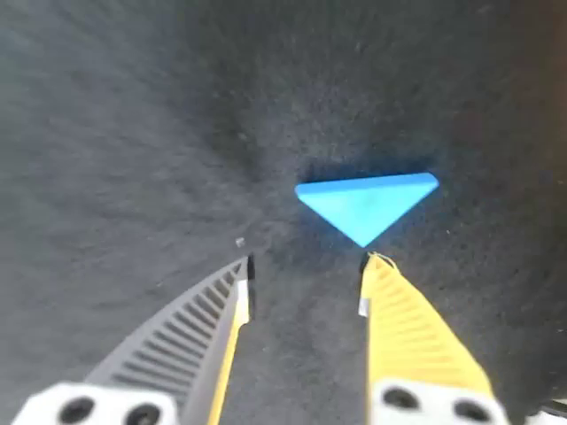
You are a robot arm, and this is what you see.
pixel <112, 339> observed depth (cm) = 17.8
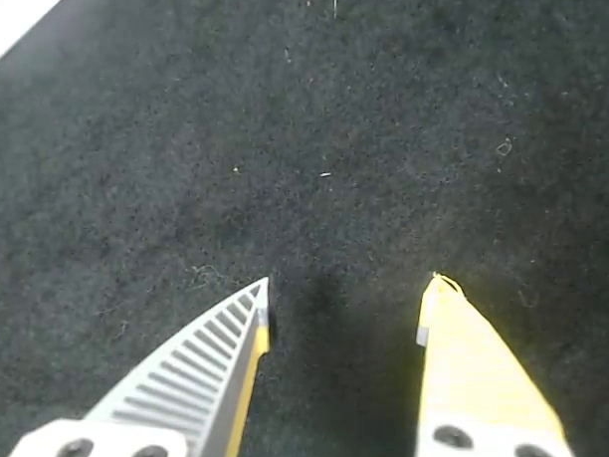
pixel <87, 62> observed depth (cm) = 13.9
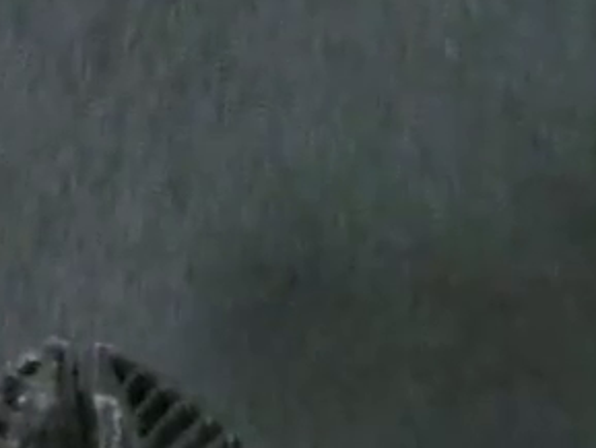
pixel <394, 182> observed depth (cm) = 17.1
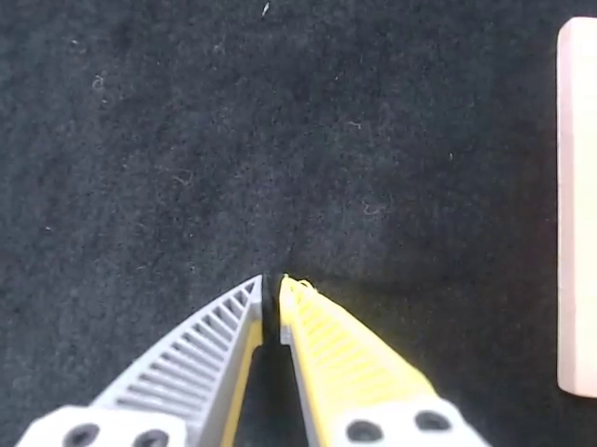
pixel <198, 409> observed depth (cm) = 7.9
